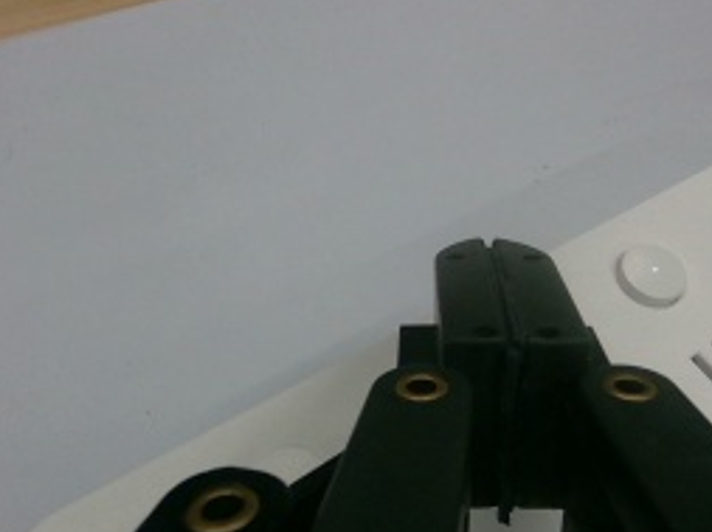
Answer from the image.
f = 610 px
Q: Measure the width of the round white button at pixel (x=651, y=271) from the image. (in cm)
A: ~1.5 cm
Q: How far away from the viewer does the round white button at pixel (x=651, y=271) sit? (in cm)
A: ~12.9 cm
